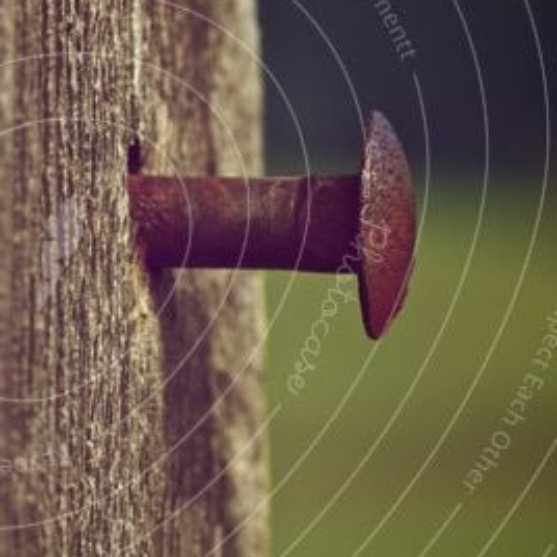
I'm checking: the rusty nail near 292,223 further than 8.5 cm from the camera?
Yes
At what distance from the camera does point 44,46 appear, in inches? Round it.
5 in
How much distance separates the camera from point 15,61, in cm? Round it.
11 cm
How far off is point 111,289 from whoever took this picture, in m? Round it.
0.12 m
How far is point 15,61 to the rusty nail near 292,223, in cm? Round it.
2 cm
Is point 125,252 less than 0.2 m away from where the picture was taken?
Yes
